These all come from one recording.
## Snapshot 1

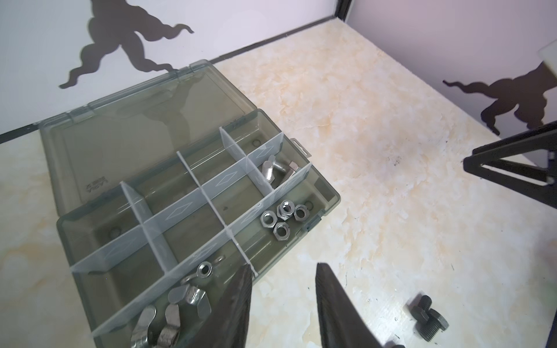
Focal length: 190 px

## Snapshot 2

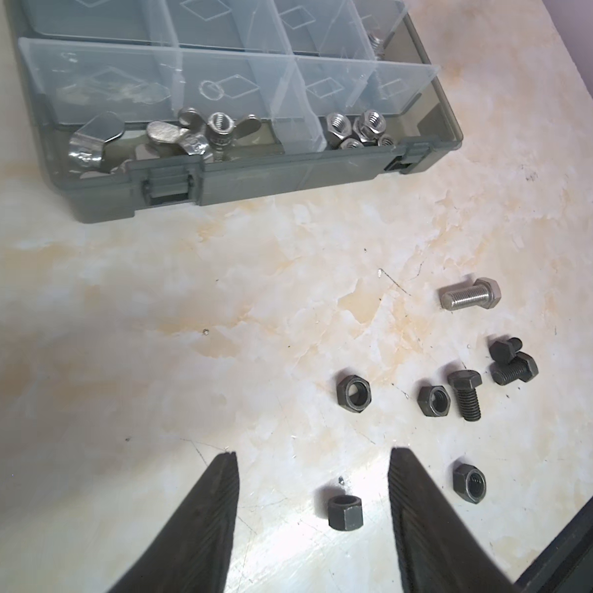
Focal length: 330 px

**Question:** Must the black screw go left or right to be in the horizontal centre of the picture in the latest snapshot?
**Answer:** left

